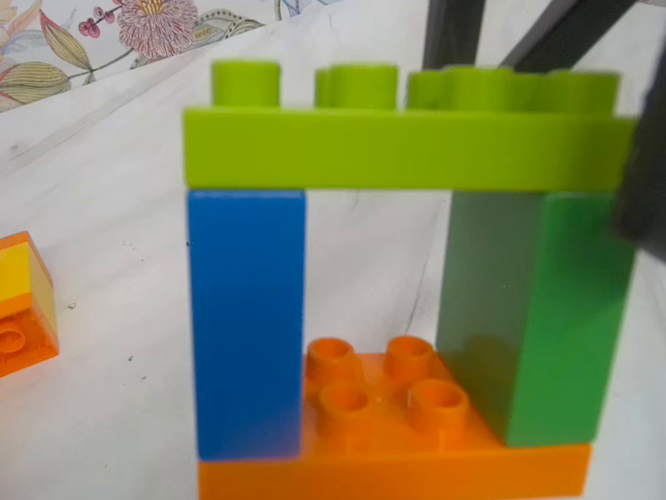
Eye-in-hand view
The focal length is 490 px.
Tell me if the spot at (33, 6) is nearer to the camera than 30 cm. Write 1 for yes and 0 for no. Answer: 0
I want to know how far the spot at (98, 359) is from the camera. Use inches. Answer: Roughly 9 in from the viewpoint.
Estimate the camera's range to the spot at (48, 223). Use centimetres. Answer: Close to 30 cm.
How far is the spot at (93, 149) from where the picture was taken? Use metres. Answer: The camera is 0.37 m from the spot at (93, 149).
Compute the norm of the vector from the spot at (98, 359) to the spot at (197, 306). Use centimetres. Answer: Around 20 cm, point to point.
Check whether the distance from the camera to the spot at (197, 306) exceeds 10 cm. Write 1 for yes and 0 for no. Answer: 0
